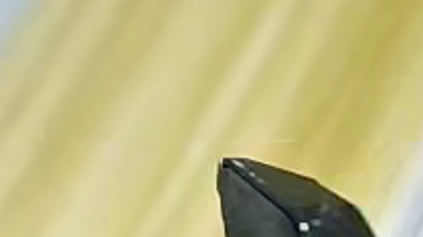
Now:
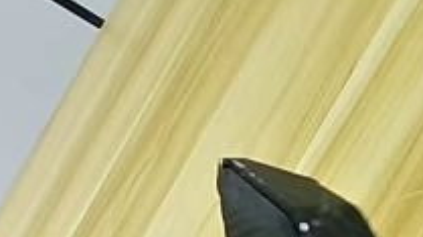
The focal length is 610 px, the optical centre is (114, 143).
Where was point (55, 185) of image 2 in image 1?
out of view
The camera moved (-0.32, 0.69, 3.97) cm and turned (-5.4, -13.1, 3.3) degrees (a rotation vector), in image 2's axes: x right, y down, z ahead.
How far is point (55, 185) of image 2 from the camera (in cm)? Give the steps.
In image 1: out of view, so can't triangulate
Depth by eye ≈ 80.8 cm
